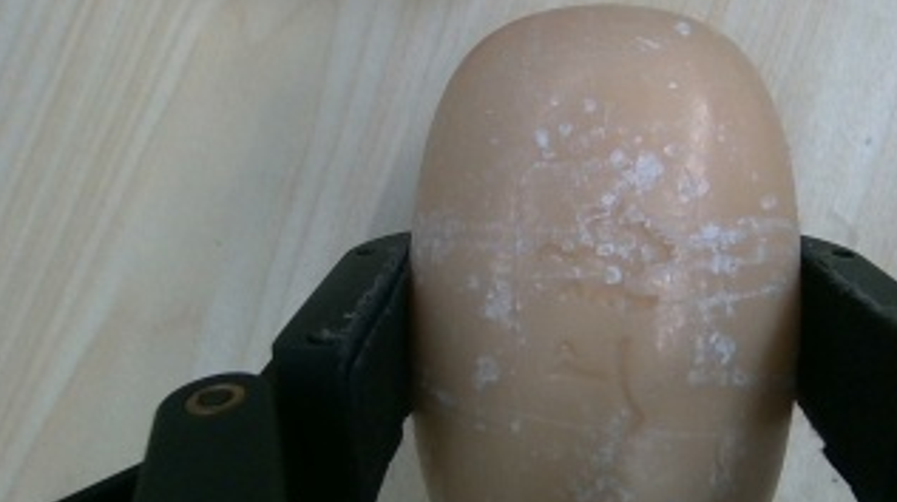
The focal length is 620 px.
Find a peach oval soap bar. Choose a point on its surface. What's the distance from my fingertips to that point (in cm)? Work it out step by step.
Where the fingertips would meet: pixel (595, 279), depth ≈ 11.4 cm
Peach oval soap bar: pixel (606, 242), depth ≈ 7.3 cm
Ahead = object depth - fingertip depth = 7.3 - 11.4 = -4.1 cm
Right of the fingertips ≈ -0.2 cm
Down from the fingertips ≈ -0.7 cm
Distance = √(ahead² + right² + down²) = √((-4.1)² + (-0.2)² + (-0.7)²) = 4.2 cm
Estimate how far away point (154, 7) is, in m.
0.14
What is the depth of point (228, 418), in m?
0.06
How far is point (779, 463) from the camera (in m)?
0.09
